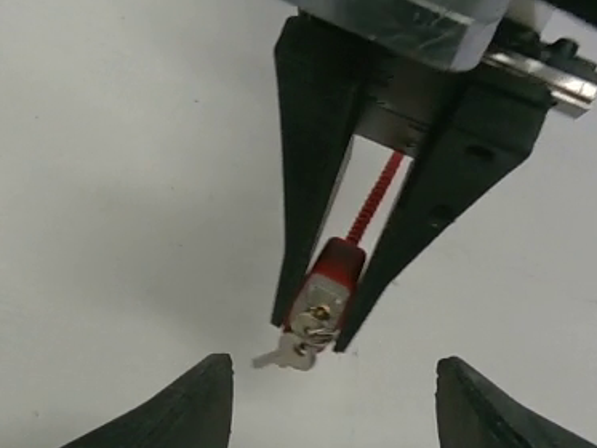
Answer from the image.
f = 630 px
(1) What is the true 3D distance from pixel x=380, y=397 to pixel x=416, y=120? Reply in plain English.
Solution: The actual distance between pixel x=380, y=397 and pixel x=416, y=120 is close to 22.5 cm.
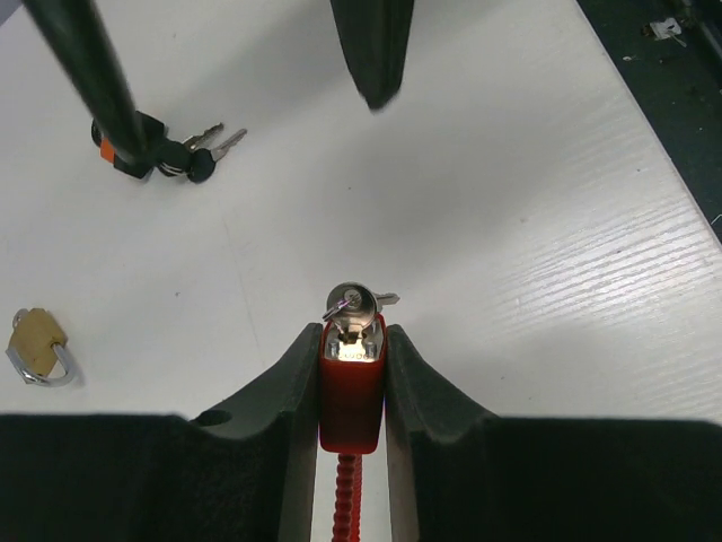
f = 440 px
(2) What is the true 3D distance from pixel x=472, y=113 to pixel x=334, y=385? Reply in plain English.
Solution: The actual distance between pixel x=472, y=113 and pixel x=334, y=385 is close to 17.8 cm.
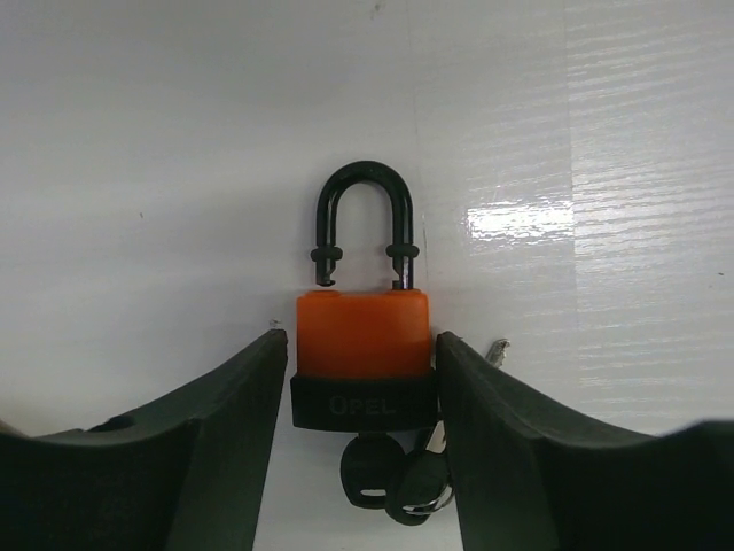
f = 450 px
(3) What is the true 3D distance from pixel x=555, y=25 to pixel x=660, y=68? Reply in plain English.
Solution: The actual distance between pixel x=555, y=25 and pixel x=660, y=68 is close to 3.4 cm.
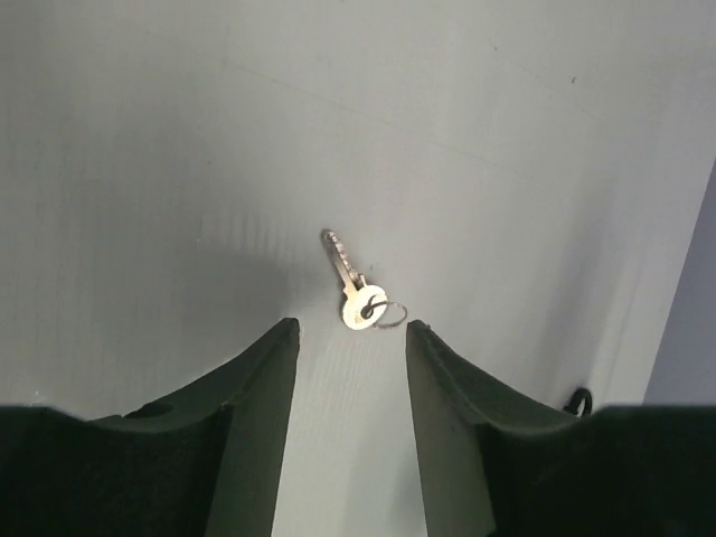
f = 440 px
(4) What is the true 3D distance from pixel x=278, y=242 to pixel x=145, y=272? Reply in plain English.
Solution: The actual distance between pixel x=278, y=242 and pixel x=145, y=272 is close to 4.1 cm.
